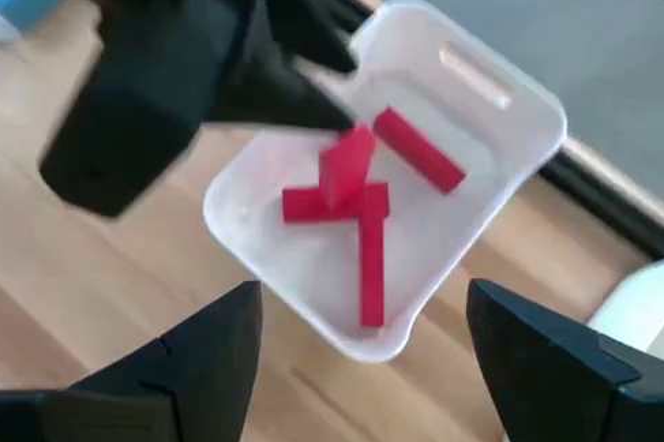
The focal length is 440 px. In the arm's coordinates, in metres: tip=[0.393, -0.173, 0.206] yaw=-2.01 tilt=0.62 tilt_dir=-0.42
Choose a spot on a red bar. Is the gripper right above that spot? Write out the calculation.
Red bar: pixel (405, 139)
Where the gripper would land: (344, 327)
Gap right in the picture: about 0.044 m
Gap up in the picture: about 0.134 m
Picture right, in the arm's axes = (cos(yaw), sin(yaw)) = (cos(-2.01), sin(-2.01)) = (-0.425, -0.905)
Picture up, in the arm's axes = (-sin(yaw), cos(yaw)) = (0.905, -0.425)
Move = gap right * picture right + gap up * picture up = 0.044 * (-0.425, -0.905) + 0.134 * (0.905, -0.425) = (0.103, -0.097) m
New position = tip + move = (0.393, -0.173) + (0.103, -0.097) = (0.496, -0.270) m
Distance to move = sqrt(0.103^2 + (-0.097)^2) = 0.141 m
Lined up (within 0.02 m)? 0.141 >= 0.02, so no
